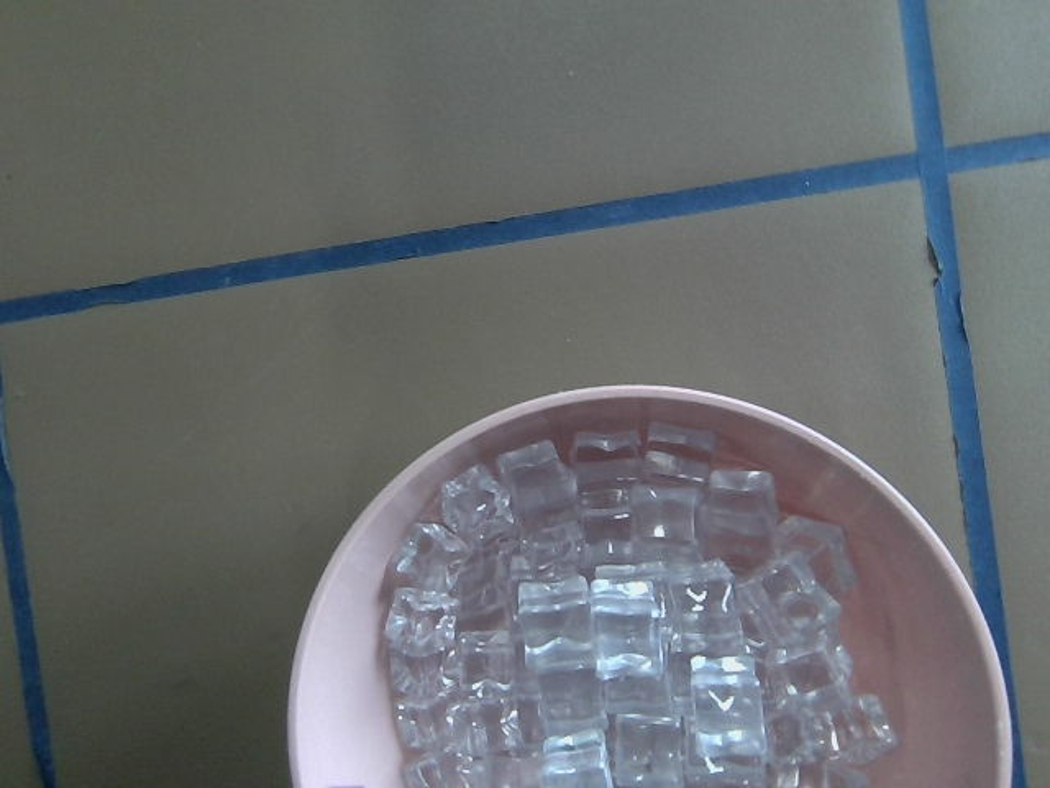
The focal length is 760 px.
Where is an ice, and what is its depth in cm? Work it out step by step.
Position in the image: (625, 611)
Edges: (622, 579), (630, 676)
Apparent span = √((630 - 622)² + (676 - 579)²) = 97 px
Real span ≈ 3.3 cm
Distance from the camera = focal length × real span / apparent span = 760 × 3.3 / 97 = 25.9 cm
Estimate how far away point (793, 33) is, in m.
0.300
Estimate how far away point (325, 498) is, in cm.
32.4
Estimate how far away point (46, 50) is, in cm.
33.1
